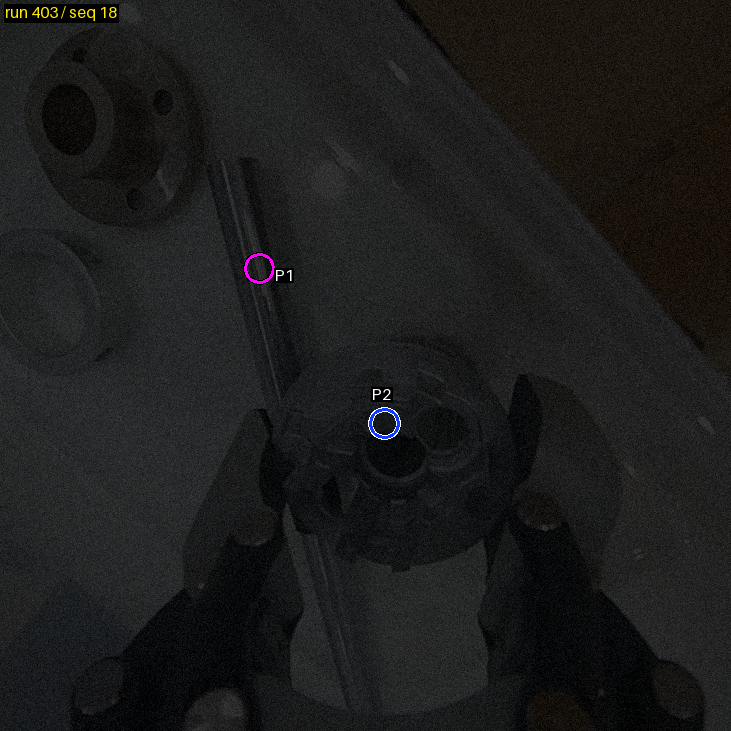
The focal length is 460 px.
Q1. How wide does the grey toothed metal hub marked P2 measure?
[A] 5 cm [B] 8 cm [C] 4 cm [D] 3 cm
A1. A

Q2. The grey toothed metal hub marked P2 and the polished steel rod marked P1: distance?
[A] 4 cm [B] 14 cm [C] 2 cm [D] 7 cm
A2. D

